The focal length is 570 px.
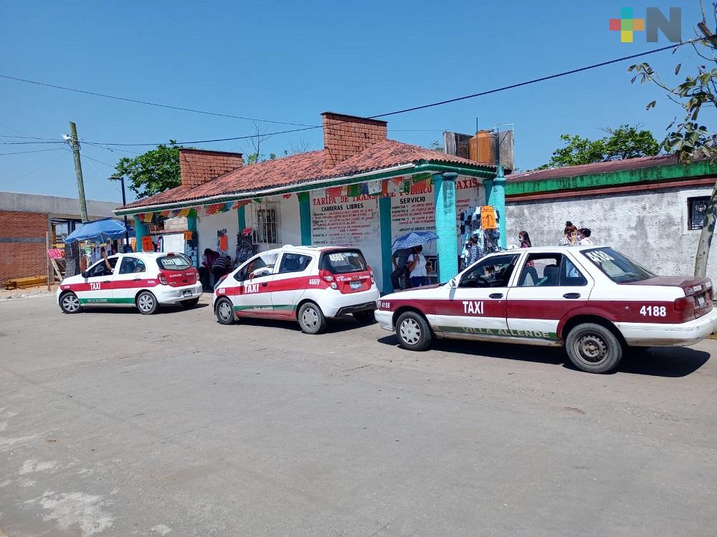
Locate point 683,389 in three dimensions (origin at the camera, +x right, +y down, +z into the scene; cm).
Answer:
(356, 132, 621)

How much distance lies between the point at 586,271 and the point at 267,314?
6.50 m

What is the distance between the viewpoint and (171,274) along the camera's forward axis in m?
14.5

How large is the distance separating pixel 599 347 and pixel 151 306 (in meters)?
11.2

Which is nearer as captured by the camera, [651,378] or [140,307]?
[651,378]

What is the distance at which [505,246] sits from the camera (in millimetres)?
14789

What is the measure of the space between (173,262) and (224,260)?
13.3ft

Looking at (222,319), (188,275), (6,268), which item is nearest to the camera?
(222,319)

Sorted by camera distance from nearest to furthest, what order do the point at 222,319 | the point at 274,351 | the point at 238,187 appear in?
the point at 274,351 → the point at 222,319 → the point at 238,187

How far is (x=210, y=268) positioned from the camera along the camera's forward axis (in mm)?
19375

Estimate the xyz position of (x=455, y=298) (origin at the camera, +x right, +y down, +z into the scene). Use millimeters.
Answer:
(1407, 431, 8219)

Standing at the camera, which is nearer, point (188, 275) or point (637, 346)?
point (637, 346)

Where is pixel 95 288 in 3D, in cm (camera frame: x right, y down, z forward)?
(-705, 53, 1518)

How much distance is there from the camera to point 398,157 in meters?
13.6

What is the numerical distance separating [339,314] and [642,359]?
5.10 m

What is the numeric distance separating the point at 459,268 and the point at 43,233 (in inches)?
1011

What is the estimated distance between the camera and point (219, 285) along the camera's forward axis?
12555 mm

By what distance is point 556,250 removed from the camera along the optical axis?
7.43 meters

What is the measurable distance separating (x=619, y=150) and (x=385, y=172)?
61.6 ft

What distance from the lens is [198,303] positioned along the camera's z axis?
54.5ft

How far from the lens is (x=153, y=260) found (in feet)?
47.2

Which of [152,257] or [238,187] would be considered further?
[238,187]

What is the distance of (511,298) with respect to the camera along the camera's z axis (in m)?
7.63
